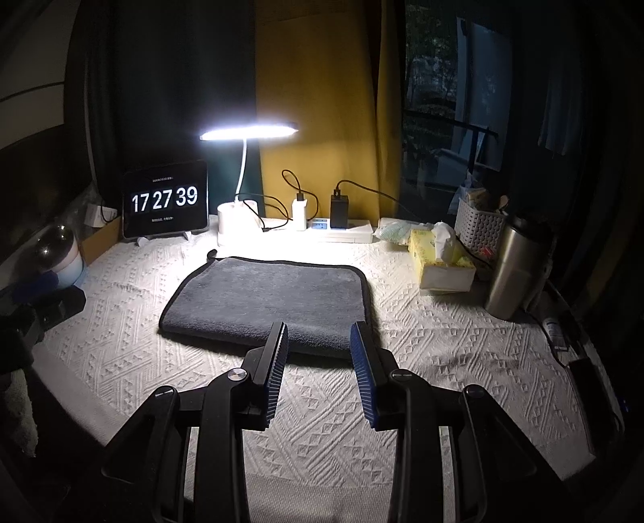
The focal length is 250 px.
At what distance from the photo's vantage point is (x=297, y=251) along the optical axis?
50.2 centimetres

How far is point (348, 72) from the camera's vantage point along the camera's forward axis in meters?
0.366

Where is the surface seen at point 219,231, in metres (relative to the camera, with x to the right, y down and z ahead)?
(-0.229, -0.073, 0.541)

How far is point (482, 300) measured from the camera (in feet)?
1.204

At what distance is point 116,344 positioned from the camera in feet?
0.867

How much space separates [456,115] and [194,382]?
2.752m

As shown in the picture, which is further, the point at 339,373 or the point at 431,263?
the point at 431,263

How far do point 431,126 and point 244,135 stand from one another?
2410mm

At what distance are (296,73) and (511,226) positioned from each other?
1.547 ft

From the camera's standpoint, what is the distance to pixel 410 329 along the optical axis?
0.327m

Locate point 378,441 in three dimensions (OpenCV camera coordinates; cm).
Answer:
(5.9, 17.8, 19.5)

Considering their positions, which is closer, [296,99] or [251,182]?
[296,99]

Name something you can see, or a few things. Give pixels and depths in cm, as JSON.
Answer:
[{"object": "folded grey towel", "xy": [266, 300], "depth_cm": 36.4}, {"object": "white power strip", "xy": [342, 233], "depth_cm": 53.4}, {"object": "steel flask", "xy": [513, 270], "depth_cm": 28.2}, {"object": "lit desk lamp", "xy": [236, 219], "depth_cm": 52.4}, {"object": "yellow tissue box", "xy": [441, 264], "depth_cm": 34.0}, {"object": "tablet clock", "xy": [166, 203], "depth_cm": 52.3}]

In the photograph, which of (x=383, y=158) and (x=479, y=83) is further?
(x=479, y=83)

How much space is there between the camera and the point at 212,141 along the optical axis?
20.24 inches

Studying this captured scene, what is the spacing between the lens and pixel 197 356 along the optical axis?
0.279 m

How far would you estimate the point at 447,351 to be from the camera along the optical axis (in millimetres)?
283

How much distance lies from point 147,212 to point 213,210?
0.182m
